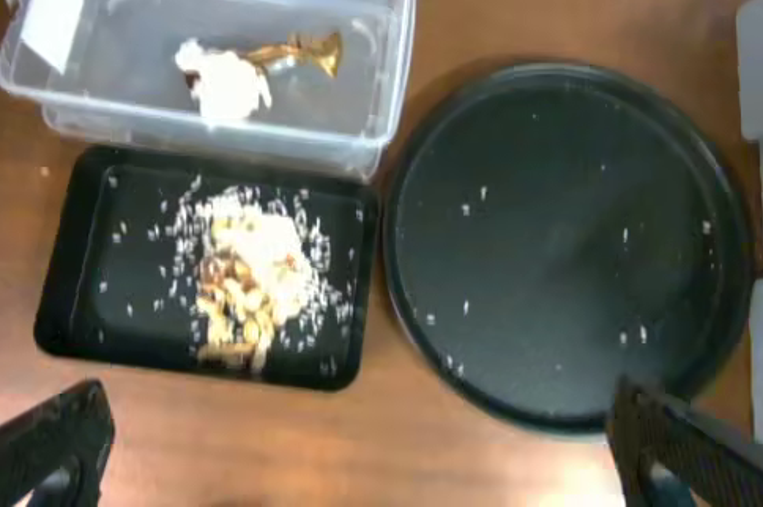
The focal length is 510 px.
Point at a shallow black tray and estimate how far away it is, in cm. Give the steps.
Position in the image: (79, 281)
Endpoints: (53, 247), (367, 289)
Size in pixels = sqrt((367 - 53)**2 + (289 - 247)**2) = 317 px
Actual size ~ 27.6 cm
Depth = focal length * actual size / size in pixels = 510 * 27.6 / 317 = 44.4 cm
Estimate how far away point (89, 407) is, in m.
0.088
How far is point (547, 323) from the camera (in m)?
0.487
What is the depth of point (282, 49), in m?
0.503
